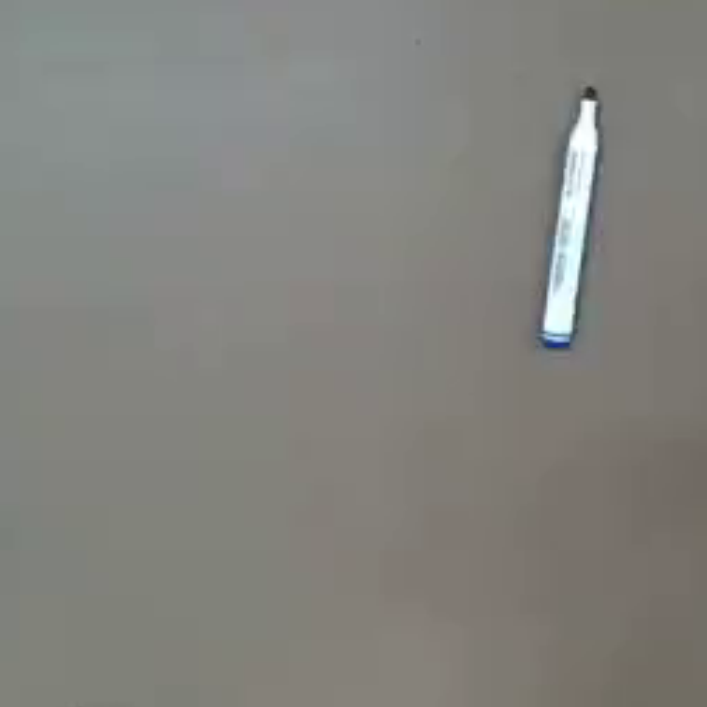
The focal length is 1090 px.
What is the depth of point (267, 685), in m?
0.637
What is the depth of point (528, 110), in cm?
57.4
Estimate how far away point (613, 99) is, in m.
0.572
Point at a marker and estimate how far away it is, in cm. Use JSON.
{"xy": [584, 138], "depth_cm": 57.0}
